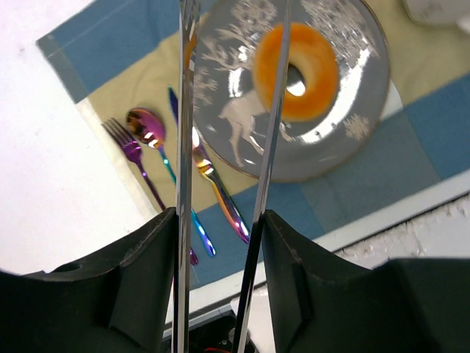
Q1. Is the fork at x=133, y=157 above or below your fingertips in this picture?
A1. above

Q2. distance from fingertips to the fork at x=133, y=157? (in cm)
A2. around 25.0 cm

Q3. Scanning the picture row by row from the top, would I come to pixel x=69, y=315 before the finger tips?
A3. no

